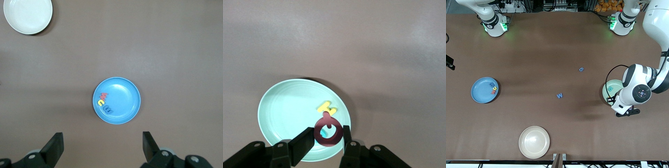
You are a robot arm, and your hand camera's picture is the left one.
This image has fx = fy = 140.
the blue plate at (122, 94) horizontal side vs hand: Right.
